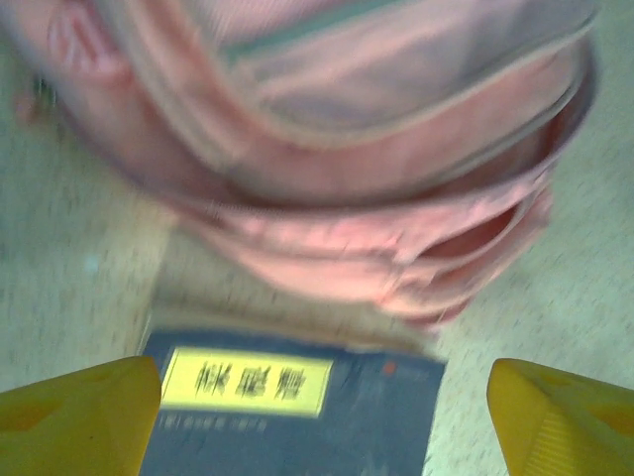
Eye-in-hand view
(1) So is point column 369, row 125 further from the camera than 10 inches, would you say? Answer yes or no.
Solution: no
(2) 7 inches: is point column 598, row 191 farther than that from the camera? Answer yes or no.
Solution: yes
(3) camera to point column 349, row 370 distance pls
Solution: approximately 9.1 inches
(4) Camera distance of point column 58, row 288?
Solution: approximately 7.6 inches
